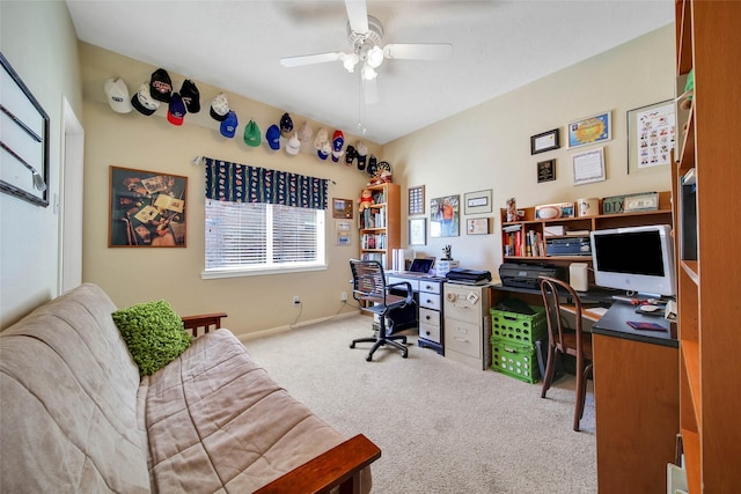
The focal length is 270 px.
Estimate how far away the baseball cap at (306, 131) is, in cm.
339.1
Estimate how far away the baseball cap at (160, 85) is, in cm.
242.4
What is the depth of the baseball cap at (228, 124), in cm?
283.8
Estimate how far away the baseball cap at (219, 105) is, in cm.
274.4
